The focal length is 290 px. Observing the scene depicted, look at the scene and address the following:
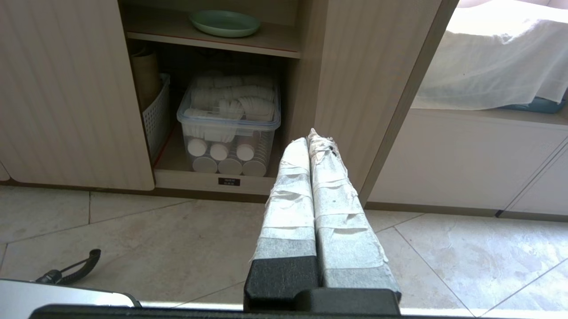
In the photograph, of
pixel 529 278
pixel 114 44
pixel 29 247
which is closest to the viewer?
pixel 114 44

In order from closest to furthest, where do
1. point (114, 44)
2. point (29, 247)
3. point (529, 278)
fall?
1. point (114, 44)
2. point (29, 247)
3. point (529, 278)

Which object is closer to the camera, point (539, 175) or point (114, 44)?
point (114, 44)

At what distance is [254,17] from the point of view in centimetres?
95.3

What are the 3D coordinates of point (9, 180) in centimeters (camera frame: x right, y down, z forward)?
(-86.6, 6.4, 88.3)

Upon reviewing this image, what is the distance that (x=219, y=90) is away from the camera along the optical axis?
97.6cm

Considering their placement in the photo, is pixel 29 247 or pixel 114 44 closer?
pixel 114 44

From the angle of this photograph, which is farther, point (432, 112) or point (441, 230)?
point (441, 230)

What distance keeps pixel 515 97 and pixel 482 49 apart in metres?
0.206

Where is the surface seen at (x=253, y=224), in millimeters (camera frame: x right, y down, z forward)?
(-106, 206, 925)

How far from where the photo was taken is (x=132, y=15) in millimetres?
812

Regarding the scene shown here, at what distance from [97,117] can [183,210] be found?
0.369 metres

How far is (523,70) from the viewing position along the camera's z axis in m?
0.788

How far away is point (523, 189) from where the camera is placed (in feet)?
3.382

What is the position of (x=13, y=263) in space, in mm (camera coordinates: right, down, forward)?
(-696, 263, 720)

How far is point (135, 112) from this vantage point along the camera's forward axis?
28.58 inches

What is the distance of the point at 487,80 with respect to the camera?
79.9 centimetres

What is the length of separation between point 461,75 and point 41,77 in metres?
1.062

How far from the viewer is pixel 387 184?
984mm

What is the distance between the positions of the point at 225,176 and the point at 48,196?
0.562 m

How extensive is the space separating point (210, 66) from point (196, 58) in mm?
57

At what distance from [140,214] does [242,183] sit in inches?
12.98

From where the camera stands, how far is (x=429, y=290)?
85.1 centimetres
